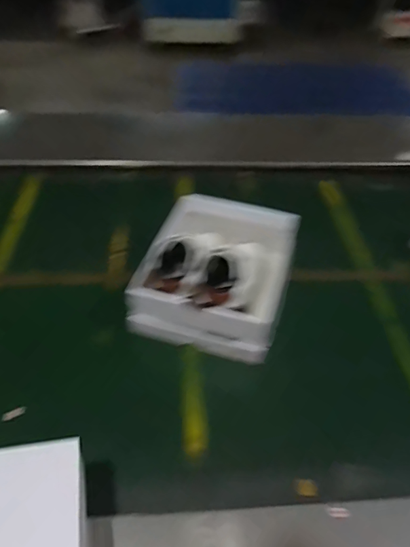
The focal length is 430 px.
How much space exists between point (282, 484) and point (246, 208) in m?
0.460

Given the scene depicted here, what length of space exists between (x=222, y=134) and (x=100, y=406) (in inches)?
27.75

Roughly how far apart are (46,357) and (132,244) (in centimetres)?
27.0

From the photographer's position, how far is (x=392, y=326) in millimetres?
720

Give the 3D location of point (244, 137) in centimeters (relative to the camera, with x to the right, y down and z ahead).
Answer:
(9.9, -34.6, 108.3)

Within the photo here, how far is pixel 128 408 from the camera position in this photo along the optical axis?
80.0 cm

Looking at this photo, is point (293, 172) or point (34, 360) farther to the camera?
point (293, 172)

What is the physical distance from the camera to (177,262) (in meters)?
0.655

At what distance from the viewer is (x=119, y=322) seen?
76.6 cm

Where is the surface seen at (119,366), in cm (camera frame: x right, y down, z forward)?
(-15.7, 17.0, 78.1)

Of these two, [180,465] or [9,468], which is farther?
[180,465]

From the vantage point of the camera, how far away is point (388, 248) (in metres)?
0.880

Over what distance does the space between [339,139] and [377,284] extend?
1.546 ft

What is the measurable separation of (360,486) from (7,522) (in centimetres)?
42.3

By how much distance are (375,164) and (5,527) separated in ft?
3.531

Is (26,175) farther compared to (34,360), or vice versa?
(26,175)

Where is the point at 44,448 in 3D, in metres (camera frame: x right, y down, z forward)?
(-0.161, 0.176, 0.426)

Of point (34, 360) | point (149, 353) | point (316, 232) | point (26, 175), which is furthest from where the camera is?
point (26, 175)

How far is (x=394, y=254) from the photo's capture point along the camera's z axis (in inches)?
34.36

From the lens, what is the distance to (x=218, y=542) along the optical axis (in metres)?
0.470

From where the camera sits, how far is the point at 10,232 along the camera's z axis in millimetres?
876

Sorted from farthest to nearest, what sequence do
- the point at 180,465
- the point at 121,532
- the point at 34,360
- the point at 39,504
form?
the point at 34,360, the point at 180,465, the point at 121,532, the point at 39,504

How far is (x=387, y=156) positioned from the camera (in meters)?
1.118
